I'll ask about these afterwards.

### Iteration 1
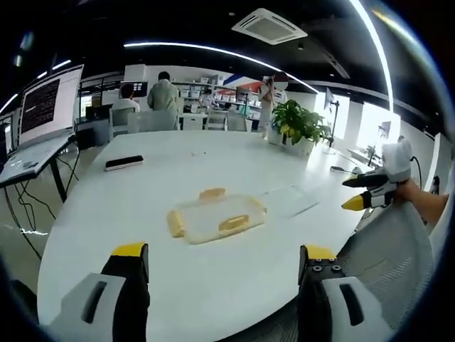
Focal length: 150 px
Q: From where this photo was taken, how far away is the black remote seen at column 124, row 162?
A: approx. 45 cm
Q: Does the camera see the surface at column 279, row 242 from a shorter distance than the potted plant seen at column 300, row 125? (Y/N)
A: Y
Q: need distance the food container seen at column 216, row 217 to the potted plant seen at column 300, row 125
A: approx. 75 cm
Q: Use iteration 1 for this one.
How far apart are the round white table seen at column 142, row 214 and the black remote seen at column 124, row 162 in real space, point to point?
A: approx. 29 cm

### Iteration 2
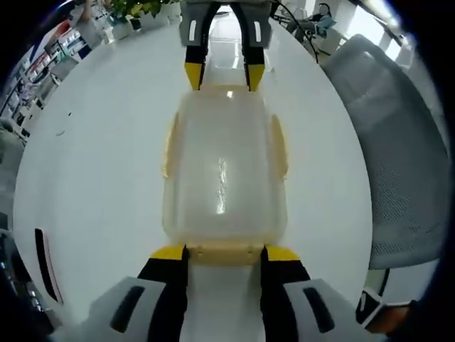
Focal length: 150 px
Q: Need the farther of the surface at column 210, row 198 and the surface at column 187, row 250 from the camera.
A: the surface at column 210, row 198
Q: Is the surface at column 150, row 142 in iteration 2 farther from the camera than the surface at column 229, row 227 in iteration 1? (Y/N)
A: N
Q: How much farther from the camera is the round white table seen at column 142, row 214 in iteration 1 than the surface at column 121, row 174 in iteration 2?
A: 12 cm
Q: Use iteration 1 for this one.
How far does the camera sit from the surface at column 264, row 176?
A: approx. 50 cm
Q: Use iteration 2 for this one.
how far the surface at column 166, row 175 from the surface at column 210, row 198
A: approx. 5 cm
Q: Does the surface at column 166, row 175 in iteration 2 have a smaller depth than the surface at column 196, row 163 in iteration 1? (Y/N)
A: Y
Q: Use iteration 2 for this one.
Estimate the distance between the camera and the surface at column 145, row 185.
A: approx. 14 cm
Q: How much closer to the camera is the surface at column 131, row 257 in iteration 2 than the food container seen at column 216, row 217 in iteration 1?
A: 18 cm
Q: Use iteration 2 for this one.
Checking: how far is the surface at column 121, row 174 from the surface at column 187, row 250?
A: approx. 11 cm
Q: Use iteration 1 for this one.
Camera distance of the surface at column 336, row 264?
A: approx. 7 cm
